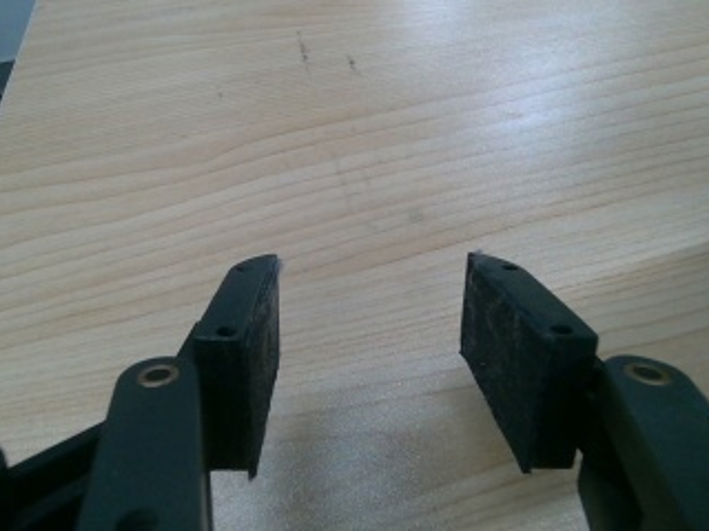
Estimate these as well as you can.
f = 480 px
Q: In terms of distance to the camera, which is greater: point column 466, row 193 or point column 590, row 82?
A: point column 590, row 82
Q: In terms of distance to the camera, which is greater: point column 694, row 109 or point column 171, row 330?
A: point column 694, row 109
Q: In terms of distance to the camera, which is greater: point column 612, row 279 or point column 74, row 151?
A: point column 74, row 151
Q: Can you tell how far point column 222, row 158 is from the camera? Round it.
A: around 7 inches
